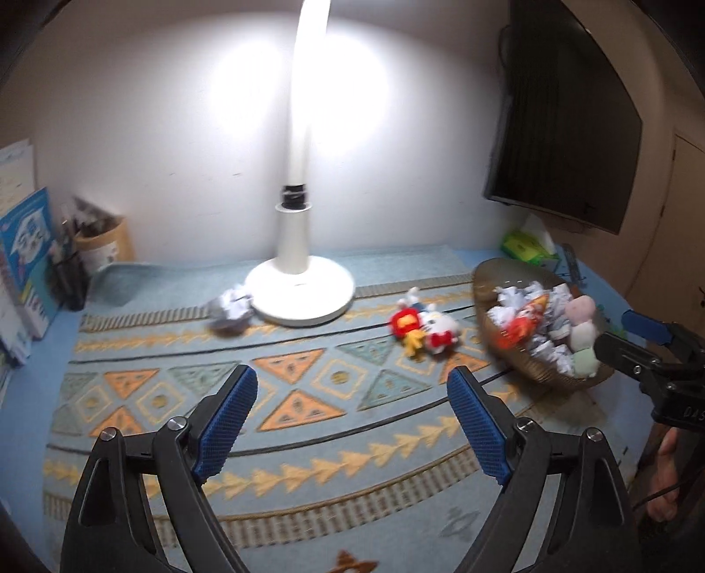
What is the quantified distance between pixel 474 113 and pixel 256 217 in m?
0.44

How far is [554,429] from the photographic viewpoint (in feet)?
0.73

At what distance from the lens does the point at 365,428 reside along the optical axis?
0.23 metres

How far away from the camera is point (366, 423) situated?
23.6 centimetres

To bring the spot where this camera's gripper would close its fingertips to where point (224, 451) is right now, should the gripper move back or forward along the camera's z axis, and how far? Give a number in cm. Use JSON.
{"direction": "back", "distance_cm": 5.9}

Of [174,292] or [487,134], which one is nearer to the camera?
[174,292]

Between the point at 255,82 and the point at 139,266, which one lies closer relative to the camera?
the point at 255,82

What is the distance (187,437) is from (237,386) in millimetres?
31

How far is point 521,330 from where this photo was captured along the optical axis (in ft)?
0.80

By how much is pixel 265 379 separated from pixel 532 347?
0.29 meters

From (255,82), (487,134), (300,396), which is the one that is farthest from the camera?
(487,134)

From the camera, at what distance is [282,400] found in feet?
0.80

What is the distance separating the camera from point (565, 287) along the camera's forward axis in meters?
0.31

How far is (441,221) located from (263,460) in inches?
20.06

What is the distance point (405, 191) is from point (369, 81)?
207mm

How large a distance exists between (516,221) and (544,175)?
0.21 meters

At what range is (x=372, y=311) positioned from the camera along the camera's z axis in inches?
14.54

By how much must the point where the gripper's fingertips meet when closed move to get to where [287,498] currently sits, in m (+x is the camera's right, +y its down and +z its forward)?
(-0.050, 0.129, 0.037)

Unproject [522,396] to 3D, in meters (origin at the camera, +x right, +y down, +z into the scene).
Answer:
(0.213, 0.126, 0.266)

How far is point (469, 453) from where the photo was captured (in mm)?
210

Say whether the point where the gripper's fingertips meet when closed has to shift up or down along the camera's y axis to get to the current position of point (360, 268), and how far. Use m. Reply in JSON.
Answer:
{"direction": "up", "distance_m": 0.078}

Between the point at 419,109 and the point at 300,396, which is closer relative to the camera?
the point at 300,396

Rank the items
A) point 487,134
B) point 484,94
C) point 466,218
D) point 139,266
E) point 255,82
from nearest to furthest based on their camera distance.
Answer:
point 255,82
point 139,266
point 484,94
point 487,134
point 466,218

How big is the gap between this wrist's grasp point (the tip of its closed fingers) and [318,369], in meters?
0.16

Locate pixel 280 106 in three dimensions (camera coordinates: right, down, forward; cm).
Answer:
(-9.7, -26.5, 30.8)

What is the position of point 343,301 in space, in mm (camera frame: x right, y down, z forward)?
(-8, 9, 355)

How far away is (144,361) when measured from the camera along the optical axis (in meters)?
0.24
